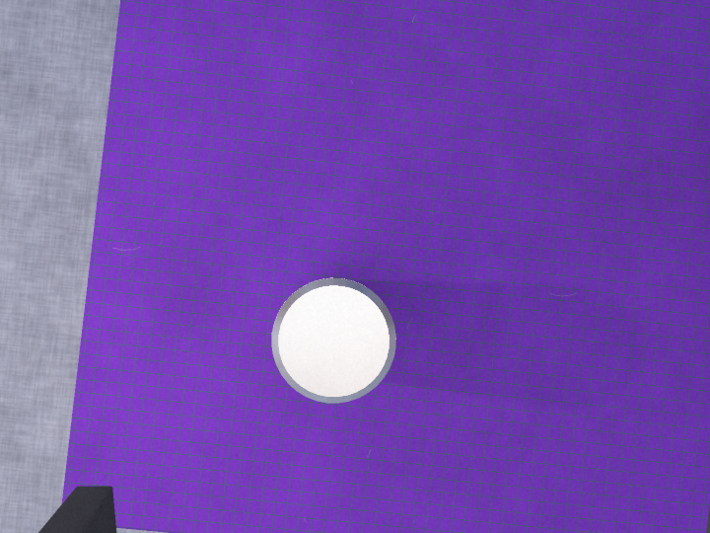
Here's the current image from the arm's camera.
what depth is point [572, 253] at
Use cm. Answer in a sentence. The photo places point [572, 253] at a depth of 47.7 cm.
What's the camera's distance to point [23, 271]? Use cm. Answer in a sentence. From the viewpoint of this photo, point [23, 271] is 105.8 cm away.
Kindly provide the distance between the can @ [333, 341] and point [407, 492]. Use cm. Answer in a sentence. A straight line from the can @ [333, 341] to point [407, 492] would be 17.6 cm long.
